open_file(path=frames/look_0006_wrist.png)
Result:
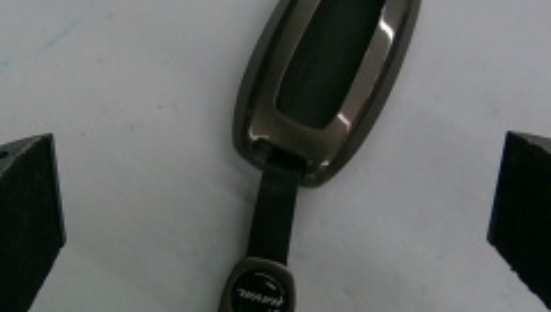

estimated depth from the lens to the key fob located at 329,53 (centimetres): 14.4
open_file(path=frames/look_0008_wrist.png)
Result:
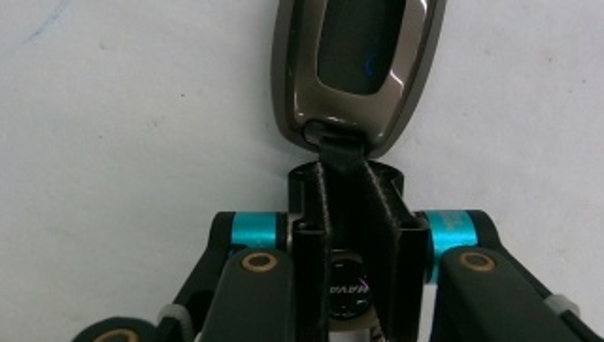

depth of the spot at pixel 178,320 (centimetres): 6.2
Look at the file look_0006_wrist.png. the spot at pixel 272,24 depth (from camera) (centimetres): 14.9
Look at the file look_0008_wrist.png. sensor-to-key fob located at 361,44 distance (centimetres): 10.0
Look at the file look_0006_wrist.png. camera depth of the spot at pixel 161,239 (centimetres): 14.5
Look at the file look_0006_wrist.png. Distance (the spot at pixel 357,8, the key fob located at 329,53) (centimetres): 1.7
